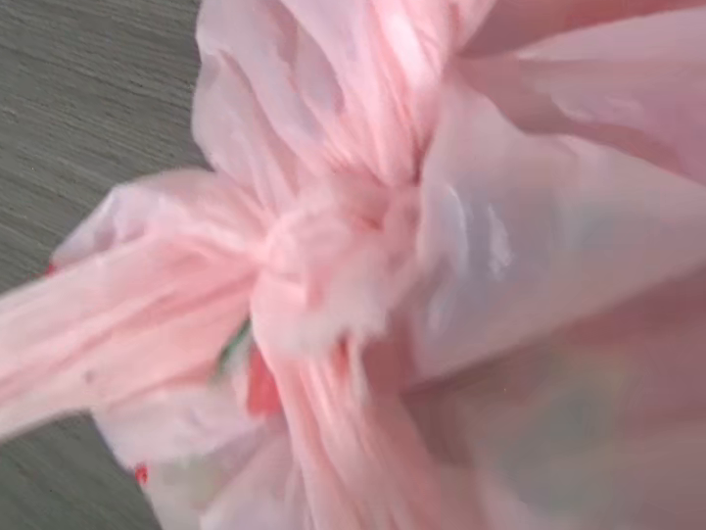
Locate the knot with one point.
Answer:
(329,243)

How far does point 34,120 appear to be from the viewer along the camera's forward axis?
0.330 meters

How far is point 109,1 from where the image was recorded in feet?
1.064

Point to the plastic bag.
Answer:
[685,233]

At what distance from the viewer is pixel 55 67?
331 mm

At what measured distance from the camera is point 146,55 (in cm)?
30.8

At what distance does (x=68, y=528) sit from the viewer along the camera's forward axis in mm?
280

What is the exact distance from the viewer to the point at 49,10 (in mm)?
341
